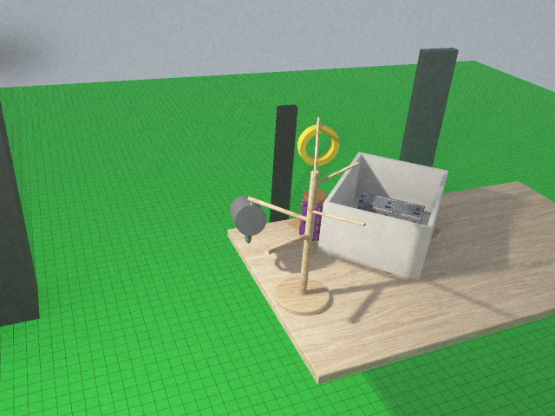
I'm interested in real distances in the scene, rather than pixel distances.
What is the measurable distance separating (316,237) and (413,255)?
305 millimetres

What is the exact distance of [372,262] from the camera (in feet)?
5.061

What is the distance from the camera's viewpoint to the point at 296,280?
1.459 meters

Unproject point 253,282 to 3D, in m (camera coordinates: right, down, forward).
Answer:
(-0.124, 0.386, 2.813)

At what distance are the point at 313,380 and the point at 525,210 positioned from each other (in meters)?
1.078

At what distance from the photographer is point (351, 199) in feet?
6.102

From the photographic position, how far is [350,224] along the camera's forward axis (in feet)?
4.968

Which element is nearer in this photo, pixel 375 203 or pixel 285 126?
pixel 375 203

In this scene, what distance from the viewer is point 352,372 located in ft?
4.024

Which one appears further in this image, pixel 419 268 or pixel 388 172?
pixel 388 172

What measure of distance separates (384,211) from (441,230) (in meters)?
0.206

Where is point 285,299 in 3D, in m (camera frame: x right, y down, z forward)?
(0.021, 0.235, 1.387)

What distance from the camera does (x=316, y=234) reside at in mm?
1638

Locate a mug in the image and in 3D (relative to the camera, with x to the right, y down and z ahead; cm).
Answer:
[247,217], at (-7.5, 2.3, 135.7)

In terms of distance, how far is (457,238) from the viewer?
172.1cm

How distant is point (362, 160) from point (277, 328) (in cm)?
103.8

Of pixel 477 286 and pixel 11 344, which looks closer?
pixel 477 286

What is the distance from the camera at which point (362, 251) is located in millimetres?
1540
